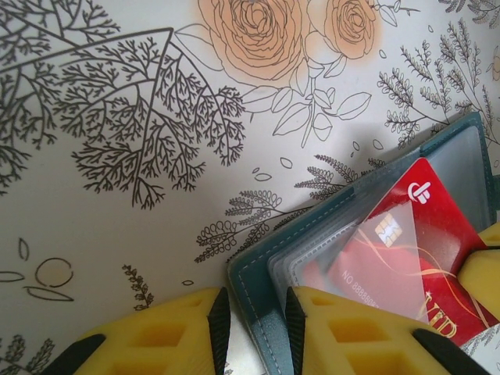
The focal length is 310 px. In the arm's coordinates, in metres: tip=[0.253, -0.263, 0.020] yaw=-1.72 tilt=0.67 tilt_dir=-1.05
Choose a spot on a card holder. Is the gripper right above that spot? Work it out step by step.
Card holder: pixel (251, 280)
Where the gripper would land: (256, 298)
Gap right in the image ≈ -0.002 m
Gap up in the image ≈ 0.006 m
Image right, in the arm's axes = (cos(yaw), sin(yaw)) = (cos(-1.72), sin(-1.72)) = (-0.149, -0.989)
Image up, in the arm's axes = (-sin(yaw), cos(yaw)) = (0.989, -0.149)
Move = gap right × image right + gap up × image up = -0.002 × (-0.149, -0.989) + 0.006 × (0.989, -0.149) = (0.006, 0.001) m
Target = tip + move = (0.253, -0.263) + (0.006, 0.001) = (0.259, -0.262) m
Length of the move = √(0.006² + 0.001²) = 0.006 m
Lined up (within 0.02 m)? 0.006 < 0.02, so yes
